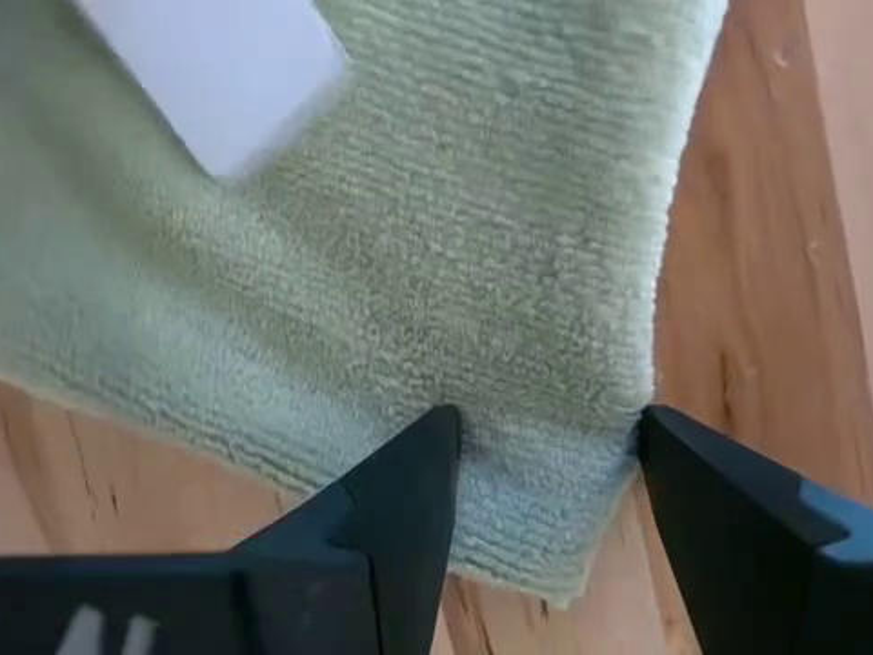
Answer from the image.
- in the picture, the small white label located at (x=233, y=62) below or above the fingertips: Above.
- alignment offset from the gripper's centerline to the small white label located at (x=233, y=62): 5.7 cm left, then 6.4 cm up.
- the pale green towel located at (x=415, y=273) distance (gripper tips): 3.8 cm.
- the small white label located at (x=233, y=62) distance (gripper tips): 8.8 cm.
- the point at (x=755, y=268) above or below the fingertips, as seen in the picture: Above.
